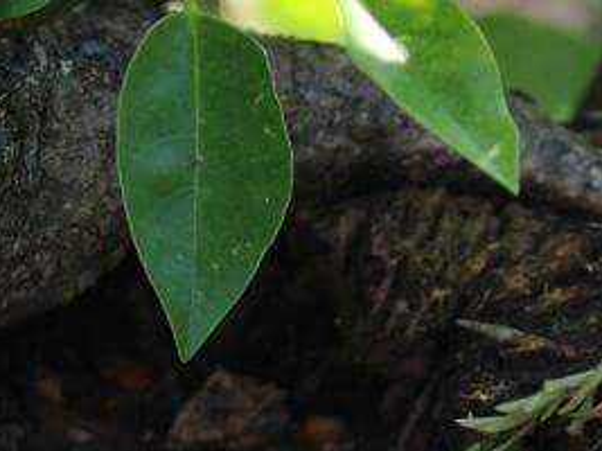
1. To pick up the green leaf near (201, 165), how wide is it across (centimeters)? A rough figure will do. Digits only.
3
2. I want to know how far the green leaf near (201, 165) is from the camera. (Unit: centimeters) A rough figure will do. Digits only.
54
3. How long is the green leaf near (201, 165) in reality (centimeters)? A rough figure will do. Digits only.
7
